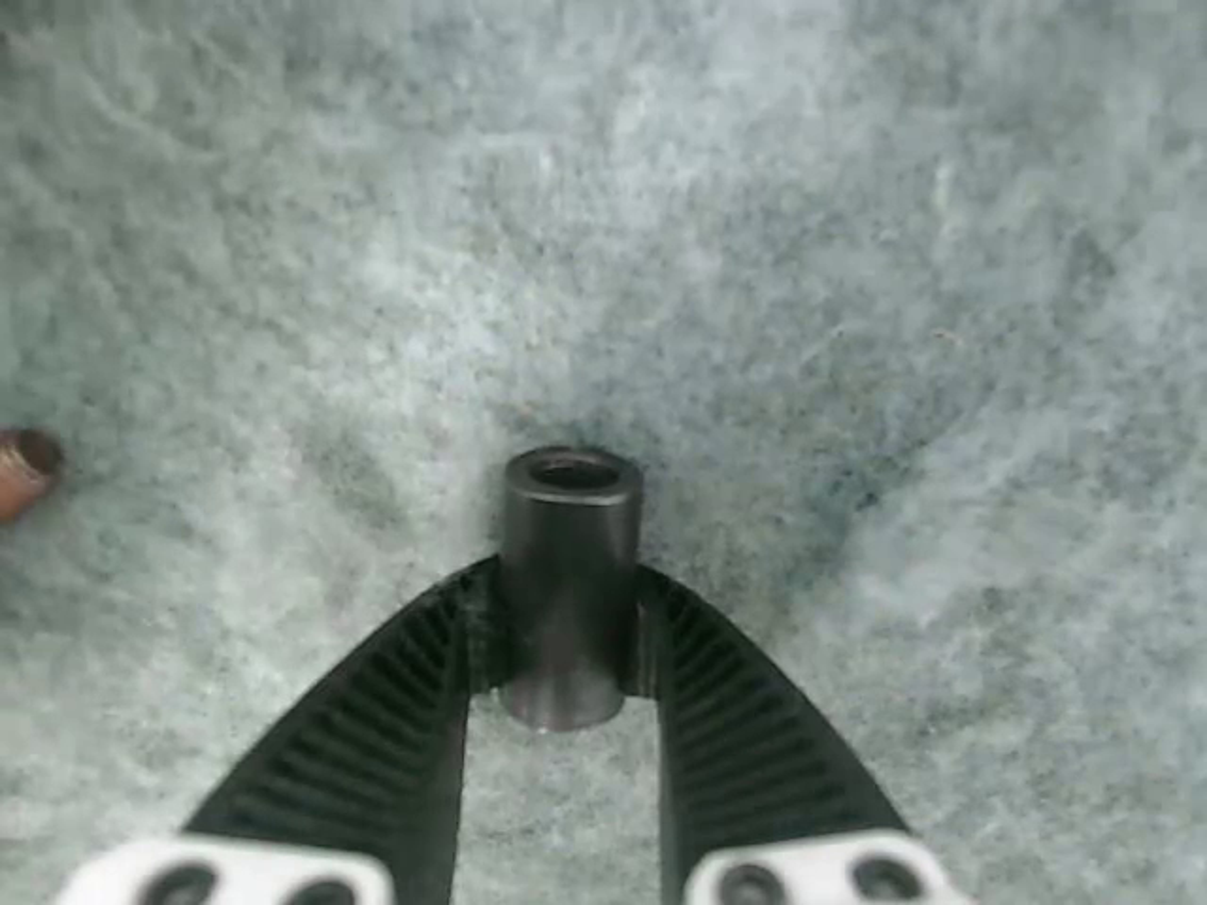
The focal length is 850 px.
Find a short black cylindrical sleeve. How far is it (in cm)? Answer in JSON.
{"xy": [570, 521], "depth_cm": 10.2}
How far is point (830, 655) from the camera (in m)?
0.125
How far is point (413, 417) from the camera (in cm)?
11.4
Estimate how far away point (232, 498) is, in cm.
11.8
